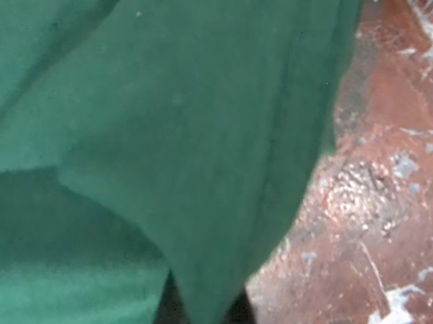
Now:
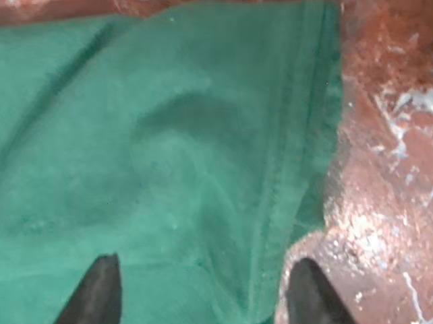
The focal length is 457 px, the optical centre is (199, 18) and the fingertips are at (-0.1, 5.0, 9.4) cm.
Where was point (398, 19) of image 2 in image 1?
out of view
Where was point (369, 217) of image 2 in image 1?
[399, 134]
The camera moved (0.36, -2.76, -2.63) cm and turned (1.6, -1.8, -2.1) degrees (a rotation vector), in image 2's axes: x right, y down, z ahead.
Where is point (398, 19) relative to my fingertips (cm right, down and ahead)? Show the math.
Match in image 1: out of view, so can't triangulate
Estimated depth: about 15.5 cm
Right of the camera = (x - centre x) * depth / focal length = (398 - 199) * 15.5 / 457 = 6.7 cm
Down from the camera = (y - centre y) * depth / focal length = (19 - 18) * 15.5 / 457 = 0.0 cm
From the fingertips = (right, down, depth) - fingertips = (6.7, 0.0, 15.5) - (-0.1, 5.0, 9.4) = (6.8, -5.0, 6.1) cm
Between the fingers? no
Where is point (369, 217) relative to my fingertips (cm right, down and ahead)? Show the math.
Match in image 1: (399, 134)
Lens distortion: small, but non-square pixels can throw off triangulation
Estimated depth: about 16.5 cm
Right of the camera: about 6.2 cm
Down from the camera: about 6.8 cm
From the fingertips = (right, down, depth) - fingertips = (6.2, 6.8, 16.5) - (-0.1, 5.0, 9.4) = (6.3, 1.8, 7.1) cm
Between the fingers? no
